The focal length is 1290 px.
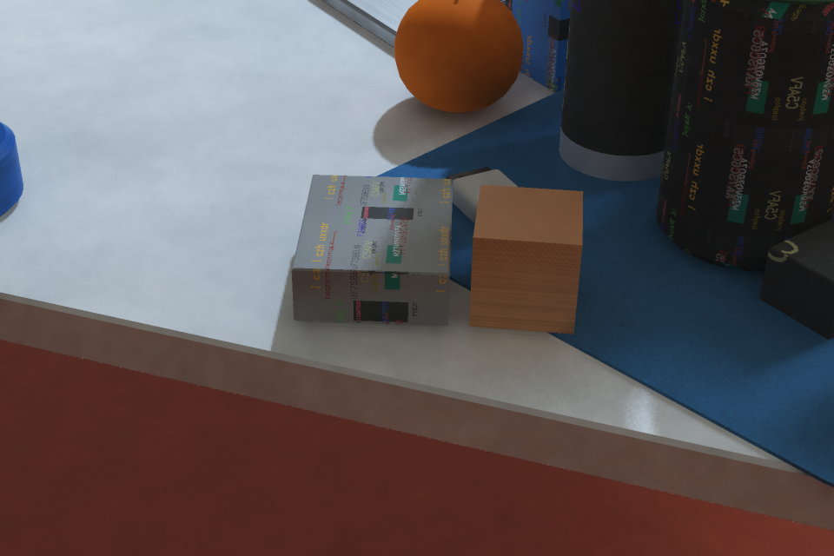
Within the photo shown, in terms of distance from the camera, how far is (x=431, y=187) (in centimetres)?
61.3

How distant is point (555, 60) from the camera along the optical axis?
760mm

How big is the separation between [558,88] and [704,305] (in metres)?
0.231

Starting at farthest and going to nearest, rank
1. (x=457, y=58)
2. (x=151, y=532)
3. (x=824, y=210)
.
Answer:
1. (x=151, y=532)
2. (x=457, y=58)
3. (x=824, y=210)

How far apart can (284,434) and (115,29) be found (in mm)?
718

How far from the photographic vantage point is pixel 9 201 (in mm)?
640

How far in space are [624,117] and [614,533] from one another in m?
0.779

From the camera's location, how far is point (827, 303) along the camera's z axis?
1.817ft

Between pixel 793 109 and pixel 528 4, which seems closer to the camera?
pixel 793 109

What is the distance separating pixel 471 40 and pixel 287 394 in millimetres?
245

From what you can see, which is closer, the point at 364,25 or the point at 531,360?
the point at 531,360

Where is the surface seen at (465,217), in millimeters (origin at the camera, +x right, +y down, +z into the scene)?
(24, -30, 644)

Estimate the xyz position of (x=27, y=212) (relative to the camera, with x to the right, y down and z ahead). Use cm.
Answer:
(-19.6, -3.3, 64.6)

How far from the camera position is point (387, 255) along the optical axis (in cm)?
56.1

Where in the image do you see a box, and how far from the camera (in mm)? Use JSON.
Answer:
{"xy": [374, 251], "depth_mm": 564}

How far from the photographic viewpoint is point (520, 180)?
677 mm

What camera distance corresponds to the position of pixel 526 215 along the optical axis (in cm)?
55.6

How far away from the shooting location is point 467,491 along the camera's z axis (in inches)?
55.02
